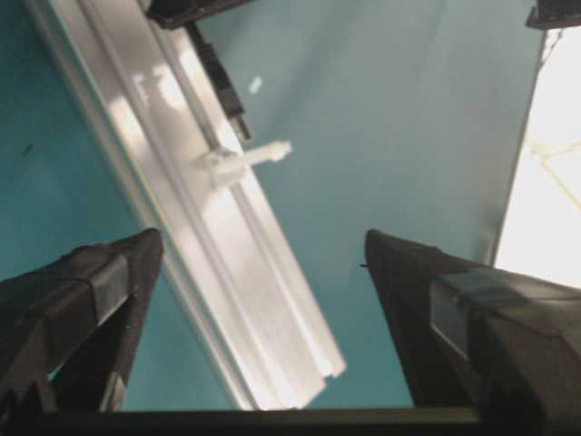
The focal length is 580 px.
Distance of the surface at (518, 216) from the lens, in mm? 500 mm
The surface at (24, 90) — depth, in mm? 269 mm
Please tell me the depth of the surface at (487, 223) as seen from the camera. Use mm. 471 mm
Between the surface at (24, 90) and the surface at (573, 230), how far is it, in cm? 50 cm
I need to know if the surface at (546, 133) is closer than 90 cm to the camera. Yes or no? yes
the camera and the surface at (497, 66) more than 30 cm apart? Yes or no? yes
